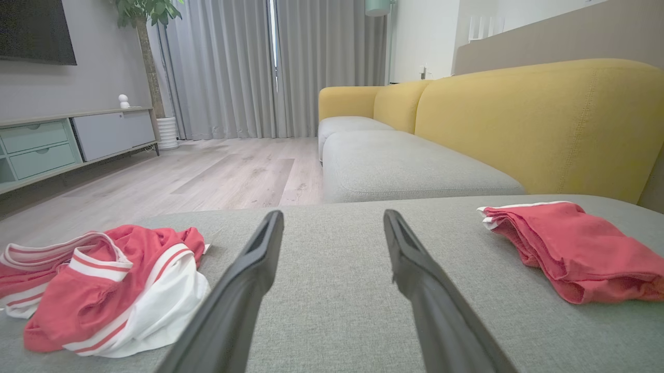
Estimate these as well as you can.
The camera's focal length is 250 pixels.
<question>Find the distance between the spot at pixel [71, 13] and the camera. (in metres)</question>
<answer>1.92</answer>
<question>How far away from the viewer does the spot at pixel [368, 146] sit? (in metres)</question>
<answer>1.07</answer>
<question>Tell me the distance between the camera and the spot at pixel [242, 88]. (in metres)</question>
<answer>3.38</answer>
<question>The spot at pixel [74, 51] — depth? (in metres)</question>
<answer>1.97</answer>
<question>Say the depth of the spot at pixel [586, 82]. (in metres)</question>
<answer>0.60</answer>
